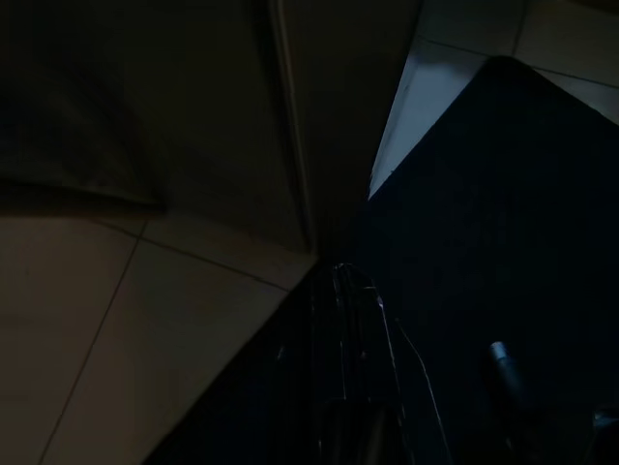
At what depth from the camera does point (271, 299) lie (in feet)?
2.322

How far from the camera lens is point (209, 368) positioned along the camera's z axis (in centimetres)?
69.4

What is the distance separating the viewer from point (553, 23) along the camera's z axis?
0.815 meters

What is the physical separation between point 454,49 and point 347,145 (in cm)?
70.3

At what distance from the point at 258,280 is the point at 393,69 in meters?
0.591

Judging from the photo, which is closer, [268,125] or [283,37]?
[283,37]

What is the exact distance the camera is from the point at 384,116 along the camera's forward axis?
0.198 m

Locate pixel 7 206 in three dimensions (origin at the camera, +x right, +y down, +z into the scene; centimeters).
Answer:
(-32.4, -3.0, 40.8)

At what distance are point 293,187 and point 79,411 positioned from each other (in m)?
0.648

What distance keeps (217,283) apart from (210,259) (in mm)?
48

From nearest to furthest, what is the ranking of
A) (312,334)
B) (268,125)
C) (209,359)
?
(312,334), (268,125), (209,359)

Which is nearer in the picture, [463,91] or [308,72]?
[308,72]

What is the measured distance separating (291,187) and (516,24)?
76.7cm

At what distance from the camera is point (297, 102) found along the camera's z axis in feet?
0.676

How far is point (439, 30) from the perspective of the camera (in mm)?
804

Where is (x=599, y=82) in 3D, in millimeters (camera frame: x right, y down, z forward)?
(599, -314, 789)

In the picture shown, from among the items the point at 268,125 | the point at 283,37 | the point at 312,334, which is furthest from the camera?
the point at 268,125

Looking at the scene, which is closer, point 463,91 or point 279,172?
point 279,172

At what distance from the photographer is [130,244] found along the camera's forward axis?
2.478 ft

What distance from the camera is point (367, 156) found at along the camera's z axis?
247 millimetres

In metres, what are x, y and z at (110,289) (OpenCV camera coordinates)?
(-0.384, 0.105, 0.740)

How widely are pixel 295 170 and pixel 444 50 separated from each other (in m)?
0.657

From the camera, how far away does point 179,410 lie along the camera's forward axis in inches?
26.92
